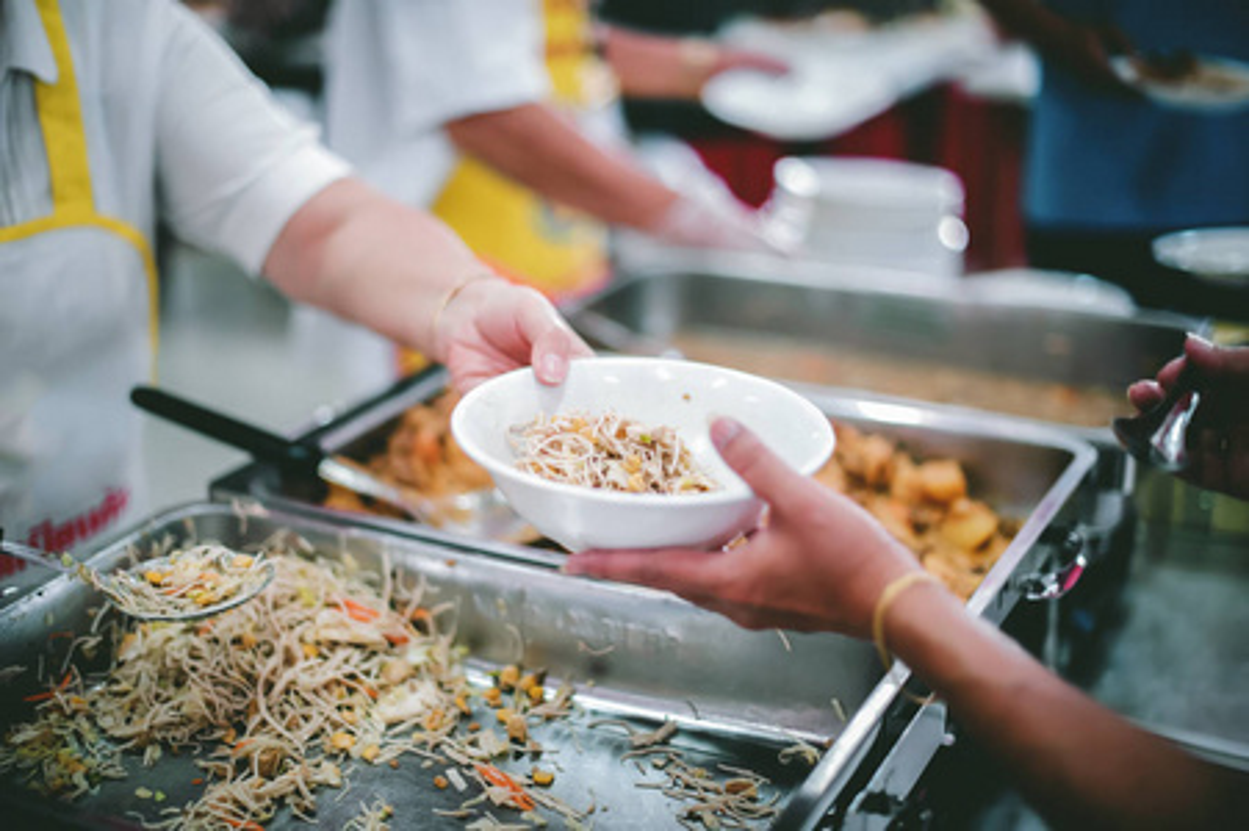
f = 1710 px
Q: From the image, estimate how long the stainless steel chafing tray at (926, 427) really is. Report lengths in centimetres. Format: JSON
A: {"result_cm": 57}
